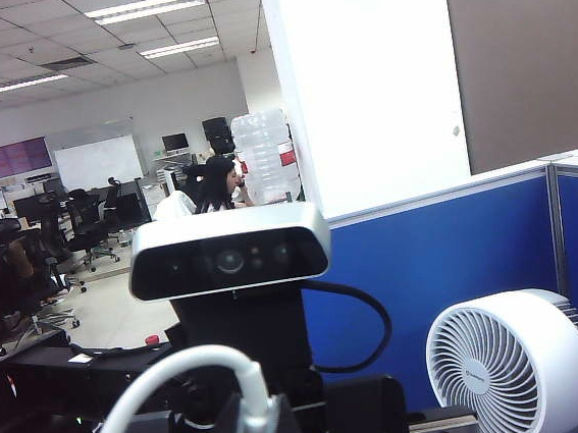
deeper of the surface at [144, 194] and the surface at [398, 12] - the surface at [144, 194]
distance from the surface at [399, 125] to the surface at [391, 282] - 1.09 metres
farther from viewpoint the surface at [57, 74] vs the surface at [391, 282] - the surface at [57, 74]
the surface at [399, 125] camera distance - 1.70 metres
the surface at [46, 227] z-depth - 4.33 metres
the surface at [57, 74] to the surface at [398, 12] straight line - 4.24 metres
